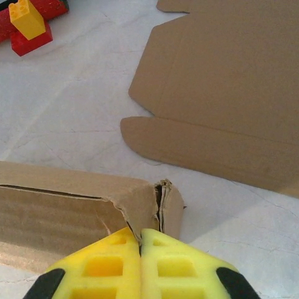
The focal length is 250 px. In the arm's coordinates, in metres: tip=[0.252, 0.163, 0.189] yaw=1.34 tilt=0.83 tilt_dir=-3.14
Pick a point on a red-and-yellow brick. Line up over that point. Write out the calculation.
Red-and-yellow brick: pixel (26, 28)
Spot straight below the gripper: (181, 238)
Error right in the image ≈ -0.202 m
Error up in the image ≈ 0.297 m
Image right, in the arm's axes = (cos(yaw), sin(yaw)) = (cos(1.34), sin(1.34)) = (0.229, 0.973)
Image up, in the arm's axes = (-sin(yaw), cos(yaw)) = (-0.973, 0.229)
Move = error right × image right + error up × image up = -0.202 × (0.229, 0.973) + 0.297 × (-0.973, 0.229) = (-0.335, -0.129) m
New position = tip + move = (0.252, 0.163) + (-0.335, -0.129) = (-0.083, 0.034) m
Distance to move = √((-0.335)² + (-0.129)²) = 0.359 m
Lined up to begin with (within 0.02 m)? 0.359 ≥ 0.02, so no
